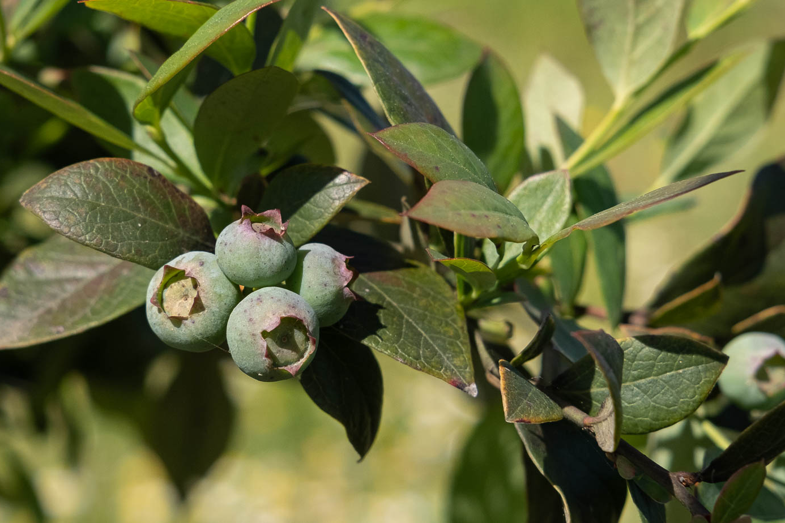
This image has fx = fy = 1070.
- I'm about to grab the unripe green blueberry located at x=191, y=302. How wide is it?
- The real-world width of the unripe green blueberry located at x=191, y=302 is close to 1.3cm.
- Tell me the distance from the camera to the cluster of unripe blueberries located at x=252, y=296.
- Measured from the camera, the cluster of unripe blueberries located at x=252, y=296 is 13.3cm away.
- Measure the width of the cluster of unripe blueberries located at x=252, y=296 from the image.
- The real width of the cluster of unripe blueberries located at x=252, y=296 is roughly 2.6cm.
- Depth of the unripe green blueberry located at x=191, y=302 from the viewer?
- The depth of the unripe green blueberry located at x=191, y=302 is 13.5cm.
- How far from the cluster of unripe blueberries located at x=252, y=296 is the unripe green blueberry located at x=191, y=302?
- distance from the unripe green blueberry located at x=191, y=302 to the cluster of unripe blueberries located at x=252, y=296 is roughly 0.9cm
